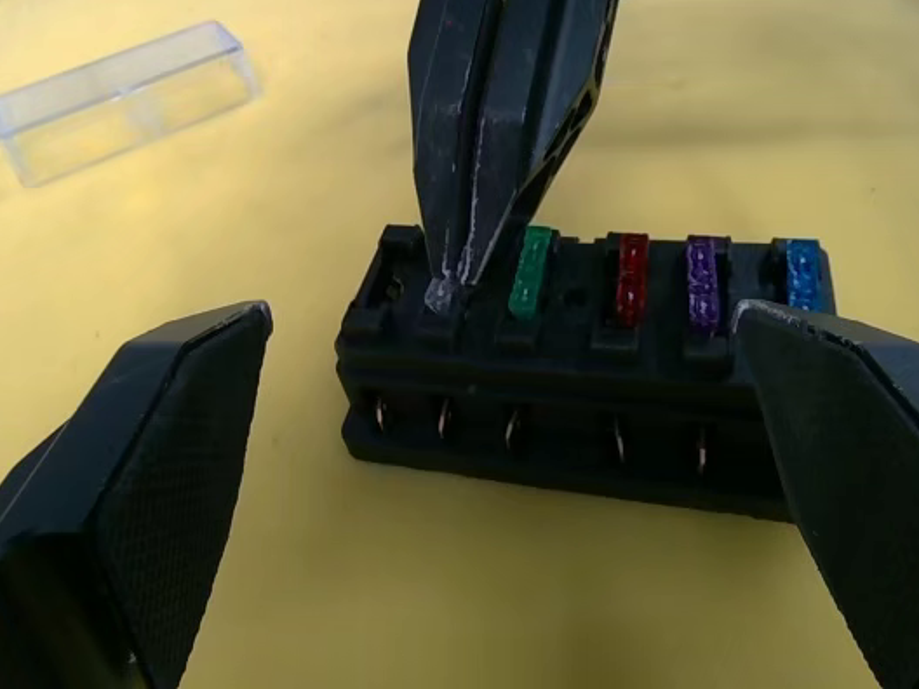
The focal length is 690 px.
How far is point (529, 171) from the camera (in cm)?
11.5
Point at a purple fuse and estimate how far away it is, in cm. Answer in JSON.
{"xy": [704, 289], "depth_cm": 12.0}
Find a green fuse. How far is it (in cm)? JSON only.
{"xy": [536, 237], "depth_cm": 13.8}
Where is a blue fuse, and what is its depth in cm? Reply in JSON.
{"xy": [804, 253], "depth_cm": 11.9}
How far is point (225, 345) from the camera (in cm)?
8.4
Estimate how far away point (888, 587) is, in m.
0.07
